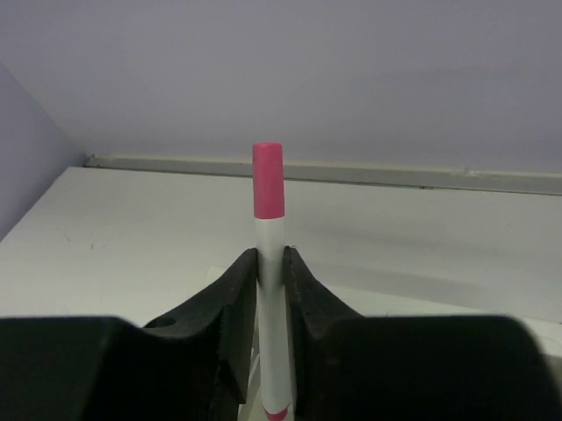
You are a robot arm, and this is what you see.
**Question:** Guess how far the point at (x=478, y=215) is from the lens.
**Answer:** It's roughly 32.9 cm from the lens.

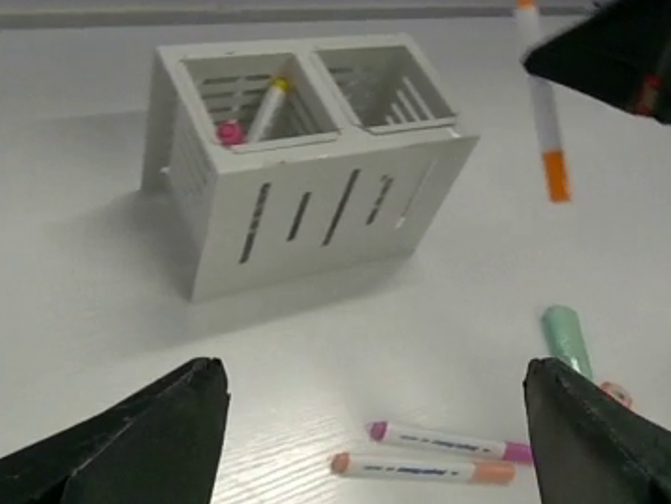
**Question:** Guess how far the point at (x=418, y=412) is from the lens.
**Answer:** It's roughly 49.3 cm from the lens.

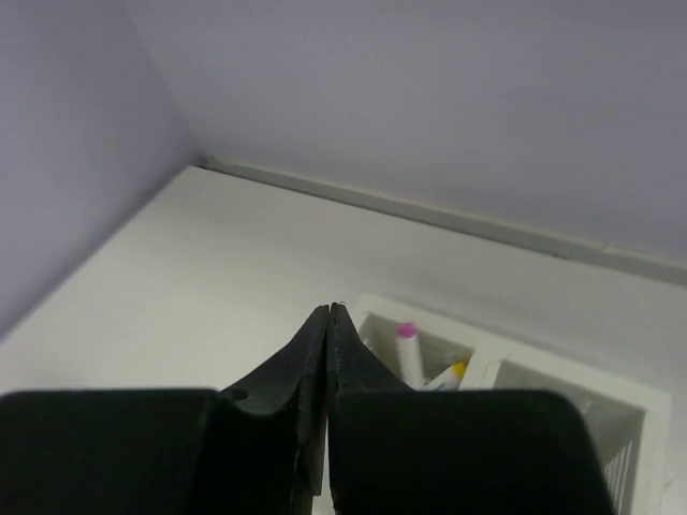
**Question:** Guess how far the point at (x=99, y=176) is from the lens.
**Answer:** It's roughly 60.4 cm from the lens.

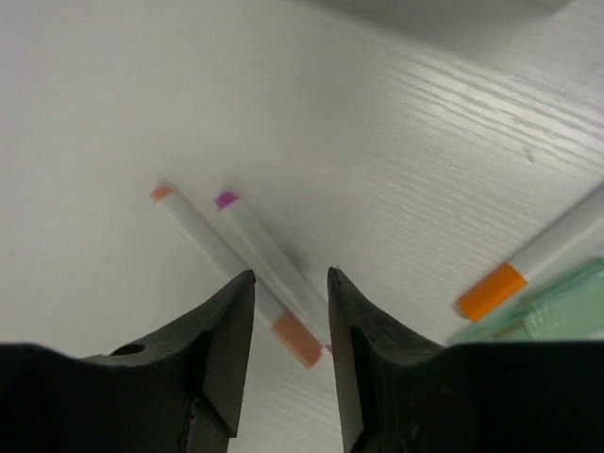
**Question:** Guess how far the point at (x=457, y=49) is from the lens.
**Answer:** It's roughly 16.1 cm from the lens.

